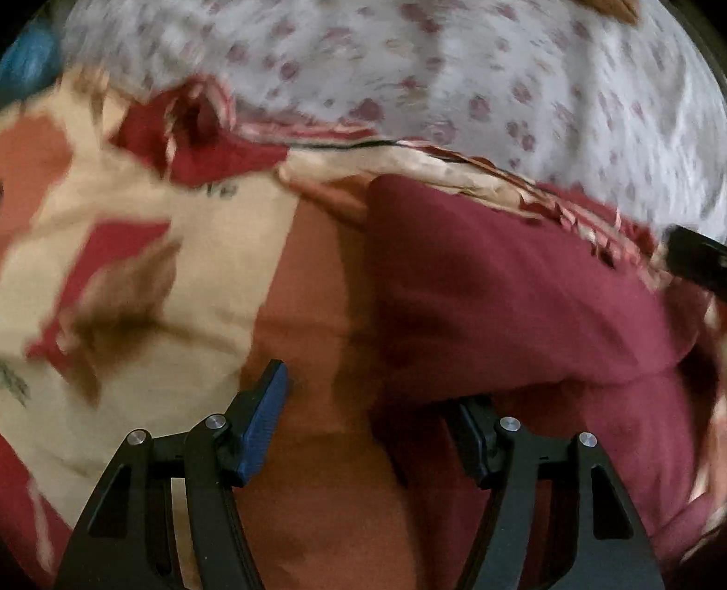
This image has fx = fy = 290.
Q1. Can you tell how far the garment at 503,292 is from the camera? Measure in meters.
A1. approx. 0.105 m

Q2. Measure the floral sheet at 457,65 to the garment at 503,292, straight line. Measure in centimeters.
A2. approx. 25.1 cm

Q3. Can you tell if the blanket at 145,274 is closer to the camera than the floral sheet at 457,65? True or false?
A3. true

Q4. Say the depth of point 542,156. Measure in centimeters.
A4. approx. 24.4 cm

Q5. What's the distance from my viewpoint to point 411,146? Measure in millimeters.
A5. approx. 241 mm

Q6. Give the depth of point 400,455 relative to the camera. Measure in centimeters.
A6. approx. 9.9 cm

